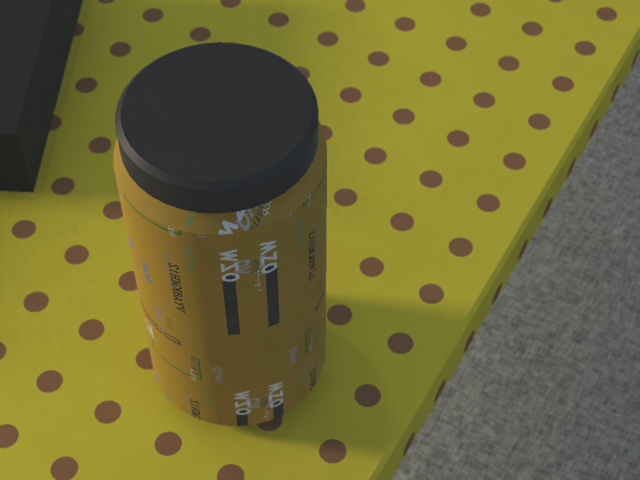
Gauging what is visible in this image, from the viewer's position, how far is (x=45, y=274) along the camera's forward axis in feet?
1.77

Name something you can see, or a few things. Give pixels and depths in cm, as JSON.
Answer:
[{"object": "jar", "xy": [226, 228], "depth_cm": 39.3}]

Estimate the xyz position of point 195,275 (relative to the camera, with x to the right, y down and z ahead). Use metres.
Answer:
(-0.041, 0.012, 0.412)

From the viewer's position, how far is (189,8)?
25.38 inches

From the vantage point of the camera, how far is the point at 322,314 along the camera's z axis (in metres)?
0.47

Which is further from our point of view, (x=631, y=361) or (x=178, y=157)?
(x=631, y=361)

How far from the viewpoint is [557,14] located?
0.64 m

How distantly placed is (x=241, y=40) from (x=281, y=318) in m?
0.23

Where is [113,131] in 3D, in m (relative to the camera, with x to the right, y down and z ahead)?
(-0.097, -0.051, 0.592)

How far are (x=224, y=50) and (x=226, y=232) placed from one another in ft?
0.21

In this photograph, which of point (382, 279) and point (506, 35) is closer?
point (382, 279)

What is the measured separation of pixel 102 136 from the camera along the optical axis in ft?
1.94

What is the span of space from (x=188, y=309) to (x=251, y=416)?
73mm

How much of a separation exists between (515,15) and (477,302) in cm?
18.1

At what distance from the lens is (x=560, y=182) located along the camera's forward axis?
1.956 feet

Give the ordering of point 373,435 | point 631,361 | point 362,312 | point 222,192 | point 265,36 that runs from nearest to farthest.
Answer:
point 222,192 → point 373,435 → point 362,312 → point 265,36 → point 631,361

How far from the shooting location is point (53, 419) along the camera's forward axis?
19.58 inches

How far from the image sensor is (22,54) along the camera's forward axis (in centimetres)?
56.7
